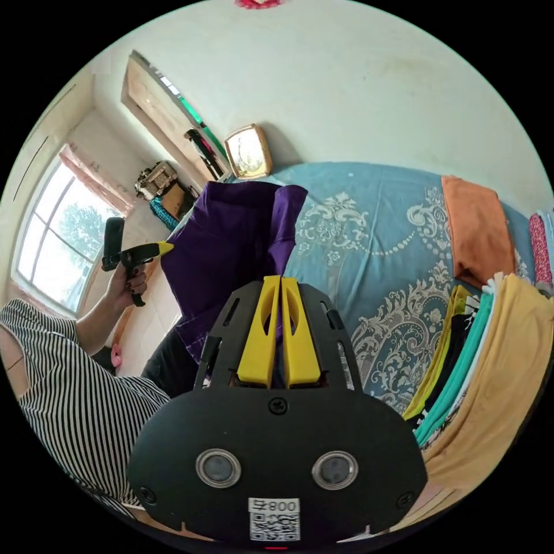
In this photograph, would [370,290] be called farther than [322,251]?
No

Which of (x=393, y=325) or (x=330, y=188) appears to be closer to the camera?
(x=393, y=325)

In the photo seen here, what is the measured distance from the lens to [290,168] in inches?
27.77

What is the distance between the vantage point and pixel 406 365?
221 millimetres

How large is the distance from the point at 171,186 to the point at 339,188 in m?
1.973

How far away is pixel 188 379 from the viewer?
0.366 metres

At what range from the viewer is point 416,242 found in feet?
1.007

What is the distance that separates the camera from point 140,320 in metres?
1.817

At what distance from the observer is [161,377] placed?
1.077 ft

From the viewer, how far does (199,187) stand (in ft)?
5.020

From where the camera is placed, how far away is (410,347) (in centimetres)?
23.3

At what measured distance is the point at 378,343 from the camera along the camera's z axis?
0.265 meters

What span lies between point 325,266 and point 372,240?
144mm

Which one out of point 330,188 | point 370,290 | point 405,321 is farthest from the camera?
point 330,188

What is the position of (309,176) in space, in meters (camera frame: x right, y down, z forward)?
(0.130, -0.449, 0.604)

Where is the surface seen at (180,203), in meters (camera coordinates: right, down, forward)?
(-1.251, -0.988, 1.704)

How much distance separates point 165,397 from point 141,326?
221.1 cm

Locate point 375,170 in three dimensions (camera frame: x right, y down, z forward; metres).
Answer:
(0.366, -0.417, 0.457)

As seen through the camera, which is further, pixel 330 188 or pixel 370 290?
pixel 330 188

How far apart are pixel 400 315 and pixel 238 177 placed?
1.078 m

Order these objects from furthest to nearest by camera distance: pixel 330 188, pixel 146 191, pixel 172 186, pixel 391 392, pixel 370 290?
pixel 172 186 > pixel 146 191 > pixel 330 188 > pixel 370 290 > pixel 391 392

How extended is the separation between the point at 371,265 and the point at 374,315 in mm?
120

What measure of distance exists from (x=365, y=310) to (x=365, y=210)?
0.298 m
